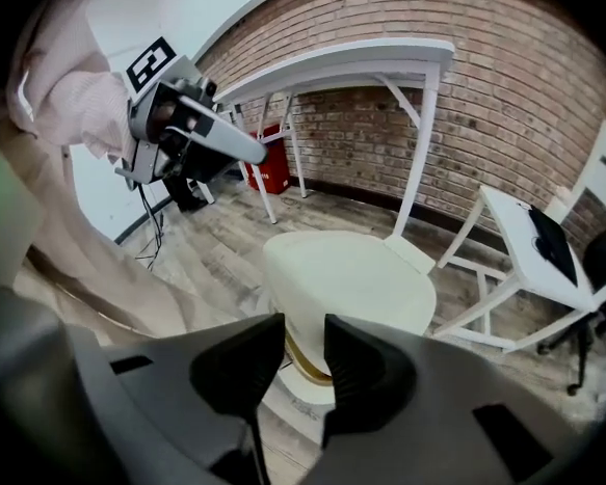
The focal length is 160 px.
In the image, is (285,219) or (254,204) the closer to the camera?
(285,219)

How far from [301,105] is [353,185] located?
638 millimetres

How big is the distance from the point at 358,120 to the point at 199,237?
1.335m

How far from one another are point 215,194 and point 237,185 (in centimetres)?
26.6

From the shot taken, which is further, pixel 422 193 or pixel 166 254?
pixel 166 254

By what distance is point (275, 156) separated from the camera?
1.124 metres

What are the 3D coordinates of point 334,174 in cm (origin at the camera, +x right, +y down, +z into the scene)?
(22.1, -48.3, 105.2)

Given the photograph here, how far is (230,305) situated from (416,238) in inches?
40.29

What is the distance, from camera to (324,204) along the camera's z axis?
1094 millimetres

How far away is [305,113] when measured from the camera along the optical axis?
847mm

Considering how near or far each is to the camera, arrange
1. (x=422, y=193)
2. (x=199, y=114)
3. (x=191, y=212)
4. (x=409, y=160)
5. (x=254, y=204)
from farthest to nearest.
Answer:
(x=191, y=212) > (x=254, y=204) > (x=422, y=193) > (x=409, y=160) > (x=199, y=114)

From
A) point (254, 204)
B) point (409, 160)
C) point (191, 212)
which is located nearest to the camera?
point (409, 160)

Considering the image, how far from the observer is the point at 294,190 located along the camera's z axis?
4.276 feet

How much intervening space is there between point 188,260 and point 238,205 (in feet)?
2.018

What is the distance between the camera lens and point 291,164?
4.027 ft

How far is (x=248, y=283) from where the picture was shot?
0.746 metres

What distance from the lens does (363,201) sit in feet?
3.391

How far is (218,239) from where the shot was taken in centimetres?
102.4

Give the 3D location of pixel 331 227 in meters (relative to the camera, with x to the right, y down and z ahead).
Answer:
(0.167, -0.087, 0.917)

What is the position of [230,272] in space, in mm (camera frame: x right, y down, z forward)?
(-397, 165, 808)

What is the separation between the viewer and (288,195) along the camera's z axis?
1.255 metres

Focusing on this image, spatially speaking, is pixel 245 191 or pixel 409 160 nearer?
pixel 409 160

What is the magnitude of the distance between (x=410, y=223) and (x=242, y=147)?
3.251 ft
